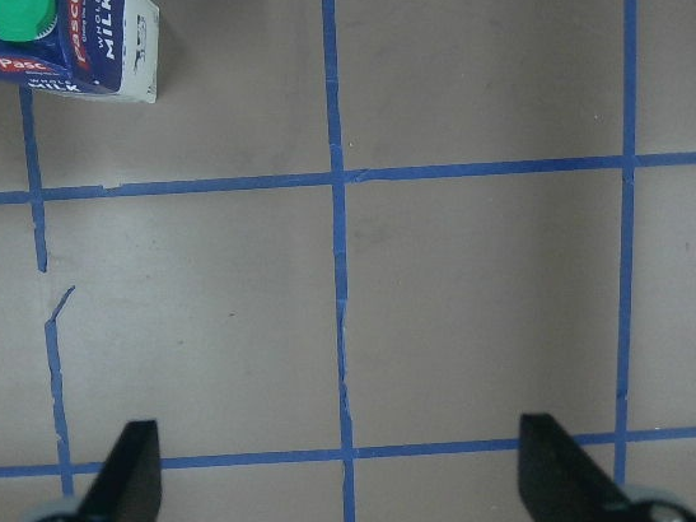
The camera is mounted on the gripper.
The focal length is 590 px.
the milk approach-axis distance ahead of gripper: 13.2 cm
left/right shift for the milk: left: 13.0 cm
